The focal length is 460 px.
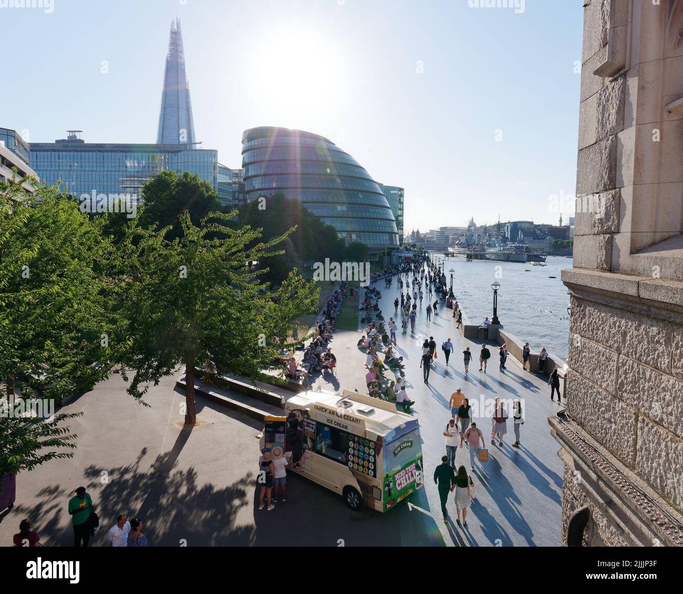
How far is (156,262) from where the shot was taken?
12703mm

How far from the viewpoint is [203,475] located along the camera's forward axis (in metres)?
10.7

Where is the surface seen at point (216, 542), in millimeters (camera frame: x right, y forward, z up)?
(-2212, 8109, -4354)

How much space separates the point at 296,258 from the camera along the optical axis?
45500 millimetres

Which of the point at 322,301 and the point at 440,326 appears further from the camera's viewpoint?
the point at 322,301

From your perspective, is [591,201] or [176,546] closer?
[591,201]

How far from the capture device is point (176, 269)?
12.6 meters

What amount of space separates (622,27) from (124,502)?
36.3 ft

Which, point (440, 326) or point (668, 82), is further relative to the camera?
point (440, 326)

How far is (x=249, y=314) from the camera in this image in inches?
526

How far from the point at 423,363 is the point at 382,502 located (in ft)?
35.0

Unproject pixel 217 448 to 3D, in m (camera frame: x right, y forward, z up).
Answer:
(-3.35, 12.32, -4.08)

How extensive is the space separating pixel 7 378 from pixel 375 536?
22.0 ft

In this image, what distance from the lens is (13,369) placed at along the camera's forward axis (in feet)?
23.8

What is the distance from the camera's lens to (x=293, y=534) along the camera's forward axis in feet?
27.2

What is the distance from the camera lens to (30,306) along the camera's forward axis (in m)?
8.57

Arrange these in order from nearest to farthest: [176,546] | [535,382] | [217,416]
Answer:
[176,546] < [217,416] < [535,382]

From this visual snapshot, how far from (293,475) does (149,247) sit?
796cm

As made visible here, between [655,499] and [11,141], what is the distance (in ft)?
317

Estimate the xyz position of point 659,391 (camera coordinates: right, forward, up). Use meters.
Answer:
(2.38, 3.42, -0.71)

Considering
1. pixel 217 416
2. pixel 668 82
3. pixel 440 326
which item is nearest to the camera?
pixel 668 82

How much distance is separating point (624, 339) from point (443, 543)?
575 cm

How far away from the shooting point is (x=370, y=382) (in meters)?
16.3
